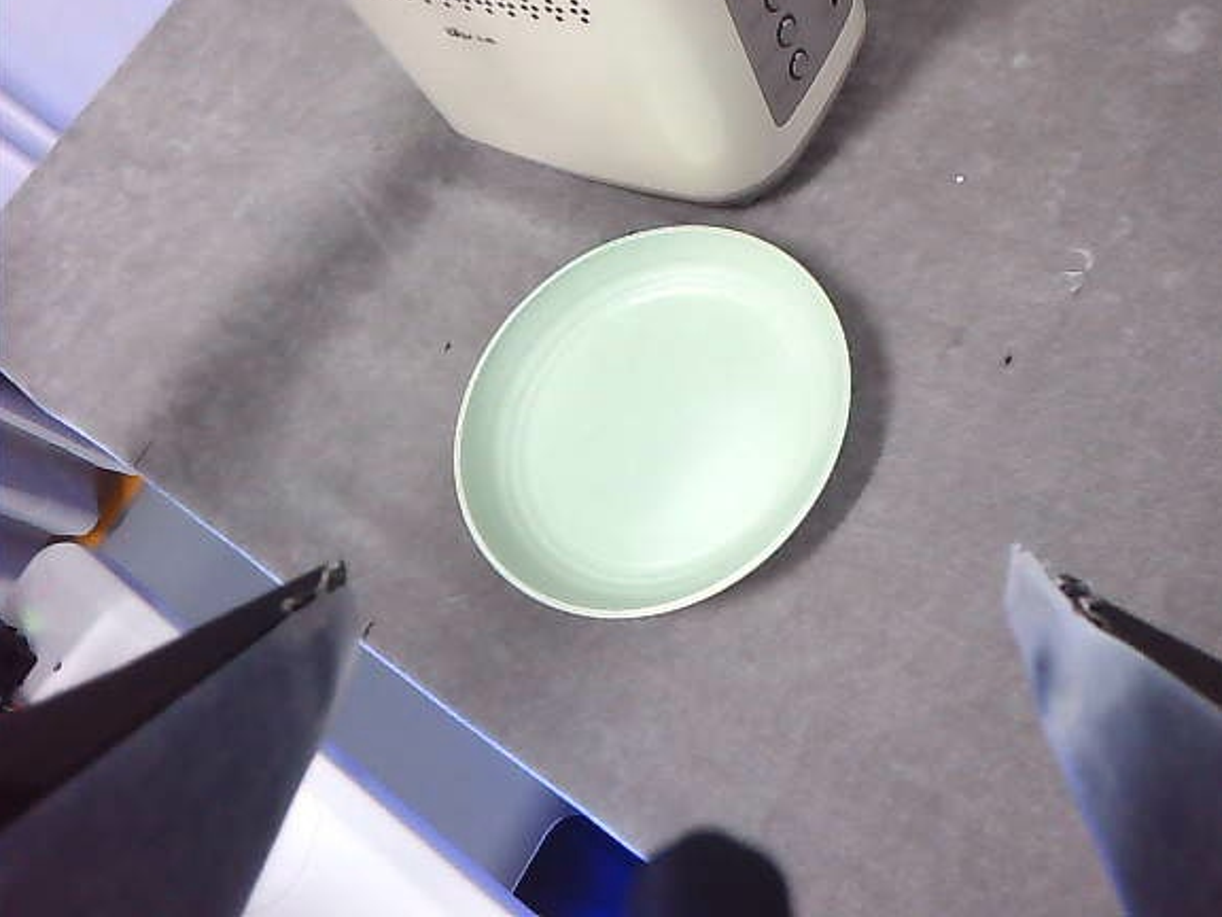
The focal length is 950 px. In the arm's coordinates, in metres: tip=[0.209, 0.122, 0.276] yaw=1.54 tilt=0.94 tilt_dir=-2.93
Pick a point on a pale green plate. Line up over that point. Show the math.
Pale green plate: pixel (658, 421)
Going straight down, the gripper lands at: (908, 825)
Offset right in the image ≈ -0.099 m
Offset up in the image ≈ 0.180 m
Image right, in the arm's axes = (cos(yaw), sin(yaw)) = (cos(1.54), sin(1.54)) = (0.031, 1.000)
Image up, in the arm's axes = (-sin(yaw), cos(yaw)) = (-1.000, 0.031)
Move = offset right × image right + offset up × image up = -0.099 × (0.031, 1.000) + 0.180 × (-1.000, 0.031) = (-0.183, -0.093) m
Goal = tip + move = (0.209, 0.122) + (-0.183, -0.093) = (0.026, 0.029) m
Distance to move = √((-0.183)² + (-0.093)²) = 0.205 m
Lined up to begin with (within 0.02 m)? 0.205 ≥ 0.02, so no
